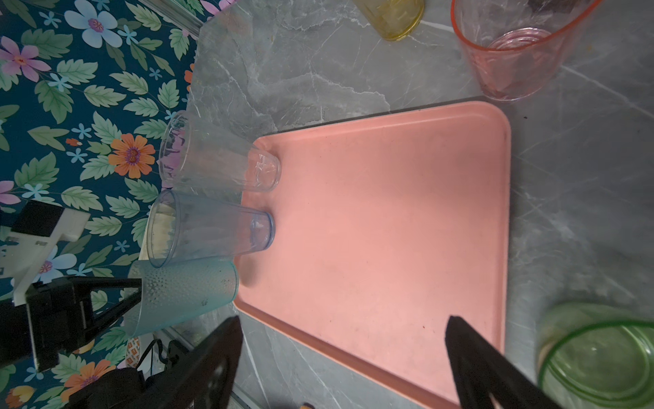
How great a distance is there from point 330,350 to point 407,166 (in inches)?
8.86

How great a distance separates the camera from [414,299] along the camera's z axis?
0.776 ft

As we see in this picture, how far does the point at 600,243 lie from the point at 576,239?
0.042 feet

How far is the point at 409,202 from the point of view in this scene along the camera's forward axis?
9.93 inches

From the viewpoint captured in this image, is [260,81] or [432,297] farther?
[260,81]

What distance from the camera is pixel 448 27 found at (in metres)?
0.26

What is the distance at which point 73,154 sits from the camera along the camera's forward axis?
1.673 feet

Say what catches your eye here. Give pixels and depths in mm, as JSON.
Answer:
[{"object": "short green tumbler", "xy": [597, 358], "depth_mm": 164}]

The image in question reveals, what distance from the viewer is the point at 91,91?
20.55 inches

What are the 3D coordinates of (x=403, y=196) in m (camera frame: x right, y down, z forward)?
(0.075, -0.003, 0.257)

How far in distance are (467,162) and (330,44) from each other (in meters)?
0.26

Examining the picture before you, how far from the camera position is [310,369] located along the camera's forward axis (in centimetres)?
29.9

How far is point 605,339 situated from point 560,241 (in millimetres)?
67

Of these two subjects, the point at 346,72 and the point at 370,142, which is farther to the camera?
the point at 346,72

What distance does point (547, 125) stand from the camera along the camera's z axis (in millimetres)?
197

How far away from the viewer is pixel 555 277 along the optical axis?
7.17 inches

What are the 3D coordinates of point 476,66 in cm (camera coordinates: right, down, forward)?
(10.9, -9.7, 17.9)

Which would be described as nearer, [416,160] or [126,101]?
[416,160]
